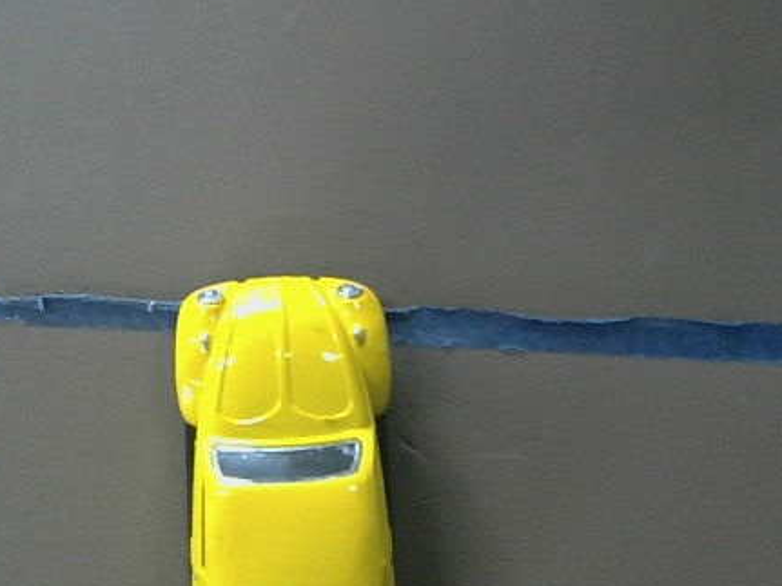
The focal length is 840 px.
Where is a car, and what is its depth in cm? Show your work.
Location: (282, 356)
Edges: (189, 447), (376, 441)
Apparent size = sqrt((376 - 189)**2 + (447 - 441)**2) = 187 px
Physical size ~ 3.9 cm
Depth = focal length * physical size / apparent size = 840 * 3.9 / 187 = 17.5 cm
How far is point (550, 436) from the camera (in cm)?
20.3
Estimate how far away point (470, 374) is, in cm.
20.5
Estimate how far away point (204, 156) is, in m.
0.212
